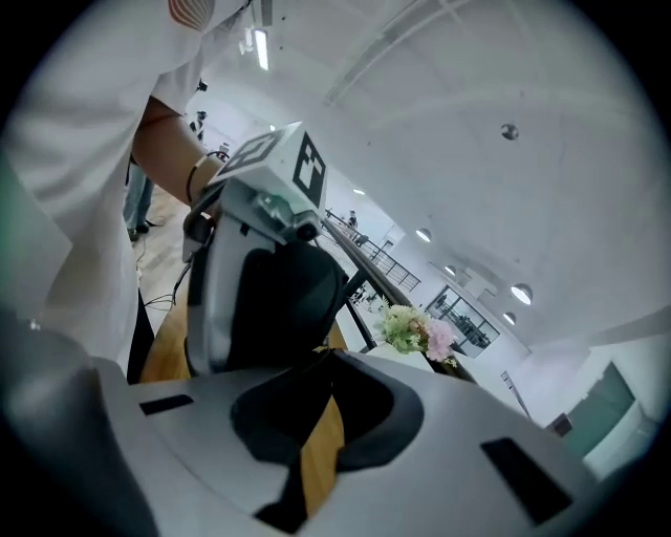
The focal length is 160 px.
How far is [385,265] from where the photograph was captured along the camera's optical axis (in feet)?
19.910

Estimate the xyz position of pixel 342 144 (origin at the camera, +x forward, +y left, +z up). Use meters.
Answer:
(3.617, -0.198, 3.447)

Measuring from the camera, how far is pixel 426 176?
3.075 m

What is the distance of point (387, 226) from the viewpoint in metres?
5.676

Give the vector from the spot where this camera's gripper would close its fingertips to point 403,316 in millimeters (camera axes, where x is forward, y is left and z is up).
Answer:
(262, -176, -57)

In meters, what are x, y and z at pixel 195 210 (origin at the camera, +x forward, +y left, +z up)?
(0.100, 0.114, 0.050)

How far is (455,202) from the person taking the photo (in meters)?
3.105

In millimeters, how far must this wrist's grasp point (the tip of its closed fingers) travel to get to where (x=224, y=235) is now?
107

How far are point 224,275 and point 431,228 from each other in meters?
5.840

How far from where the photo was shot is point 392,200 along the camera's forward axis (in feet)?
15.601

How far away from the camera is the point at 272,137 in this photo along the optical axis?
0.113 metres

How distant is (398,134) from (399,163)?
30.09 inches

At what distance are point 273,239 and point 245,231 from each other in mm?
24

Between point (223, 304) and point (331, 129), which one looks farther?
point (331, 129)

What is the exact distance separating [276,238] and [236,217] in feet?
0.124

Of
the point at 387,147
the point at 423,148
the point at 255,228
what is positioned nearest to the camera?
the point at 255,228

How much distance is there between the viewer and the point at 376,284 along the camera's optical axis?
0.695 metres

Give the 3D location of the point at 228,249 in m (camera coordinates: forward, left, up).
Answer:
(0.100, 0.076, 0.016)

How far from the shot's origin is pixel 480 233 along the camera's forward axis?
324.1 cm

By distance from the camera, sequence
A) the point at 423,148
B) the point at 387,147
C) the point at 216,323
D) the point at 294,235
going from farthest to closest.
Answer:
the point at 387,147
the point at 423,148
the point at 294,235
the point at 216,323

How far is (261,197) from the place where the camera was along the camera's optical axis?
0.371ft

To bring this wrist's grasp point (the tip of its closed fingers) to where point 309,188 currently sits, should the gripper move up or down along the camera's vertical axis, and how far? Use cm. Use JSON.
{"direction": "up", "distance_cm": 12.8}

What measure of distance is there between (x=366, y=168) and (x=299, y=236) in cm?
496.9

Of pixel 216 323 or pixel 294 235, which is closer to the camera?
pixel 216 323

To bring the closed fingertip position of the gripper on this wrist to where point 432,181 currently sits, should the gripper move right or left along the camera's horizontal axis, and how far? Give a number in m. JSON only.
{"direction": "right", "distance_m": 2.285}

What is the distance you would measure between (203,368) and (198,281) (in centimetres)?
6.2

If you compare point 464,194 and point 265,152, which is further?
point 464,194
